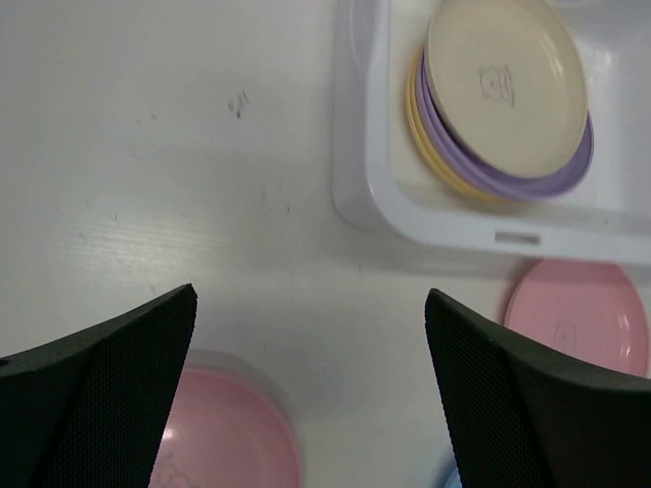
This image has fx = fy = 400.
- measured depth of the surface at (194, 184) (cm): 33
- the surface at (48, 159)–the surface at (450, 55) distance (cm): 35
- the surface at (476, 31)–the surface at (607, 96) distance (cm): 23
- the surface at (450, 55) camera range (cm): 36
